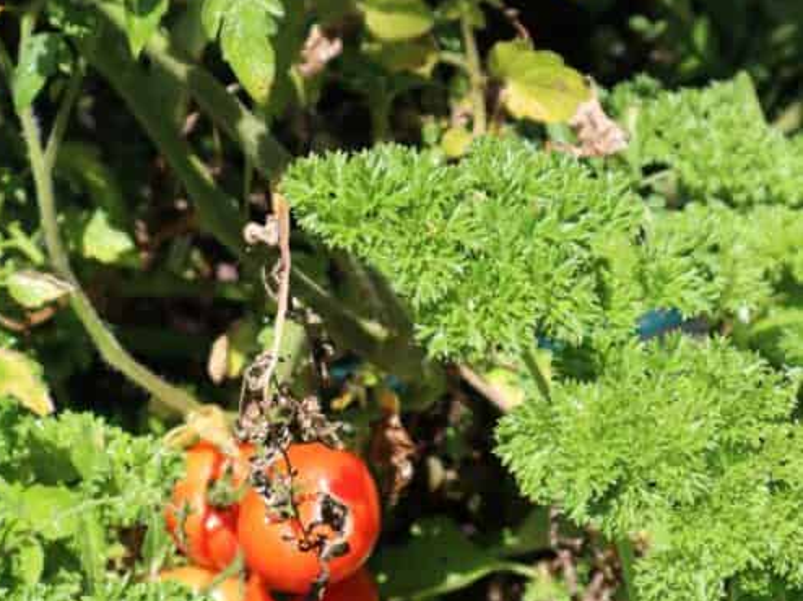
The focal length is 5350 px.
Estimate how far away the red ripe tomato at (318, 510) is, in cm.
208.3
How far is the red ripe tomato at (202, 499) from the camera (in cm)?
214.5
